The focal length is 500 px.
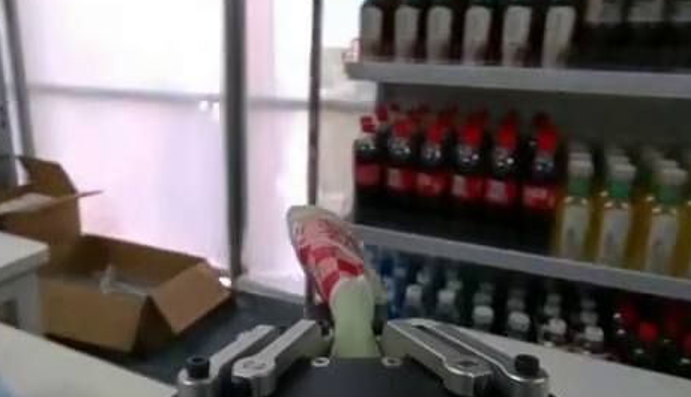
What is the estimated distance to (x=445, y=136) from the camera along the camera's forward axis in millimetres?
1060

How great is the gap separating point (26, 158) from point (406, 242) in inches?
77.92

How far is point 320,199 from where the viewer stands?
166.6cm

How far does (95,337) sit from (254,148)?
87.7cm

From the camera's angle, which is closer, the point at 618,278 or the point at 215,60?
the point at 618,278

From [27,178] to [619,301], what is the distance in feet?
7.912

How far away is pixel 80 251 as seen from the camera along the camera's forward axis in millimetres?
2100

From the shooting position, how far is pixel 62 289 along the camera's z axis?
65.23 inches

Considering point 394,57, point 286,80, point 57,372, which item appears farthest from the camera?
point 286,80

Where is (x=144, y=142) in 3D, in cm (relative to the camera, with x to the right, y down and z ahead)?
(-86.2, -24.1, 207.5)

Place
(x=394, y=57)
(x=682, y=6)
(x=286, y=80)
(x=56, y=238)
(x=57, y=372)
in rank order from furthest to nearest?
(x=56, y=238) → (x=286, y=80) → (x=394, y=57) → (x=682, y=6) → (x=57, y=372)

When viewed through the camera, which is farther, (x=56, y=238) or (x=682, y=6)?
(x=56, y=238)

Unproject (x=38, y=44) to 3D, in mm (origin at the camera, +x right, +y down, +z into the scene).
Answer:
(-1385, -693, 2130)

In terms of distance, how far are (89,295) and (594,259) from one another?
1.517 m

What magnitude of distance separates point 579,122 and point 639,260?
1.310 ft

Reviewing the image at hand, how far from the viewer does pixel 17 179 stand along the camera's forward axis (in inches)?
91.55

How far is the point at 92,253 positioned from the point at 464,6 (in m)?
1.877

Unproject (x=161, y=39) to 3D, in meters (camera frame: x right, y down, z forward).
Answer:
(-0.739, -0.634, 1.935)

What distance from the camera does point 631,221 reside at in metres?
0.957

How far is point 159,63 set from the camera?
196.4cm

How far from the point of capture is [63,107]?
2171 mm

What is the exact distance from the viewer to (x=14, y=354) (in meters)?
0.500

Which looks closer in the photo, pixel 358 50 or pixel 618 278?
pixel 618 278
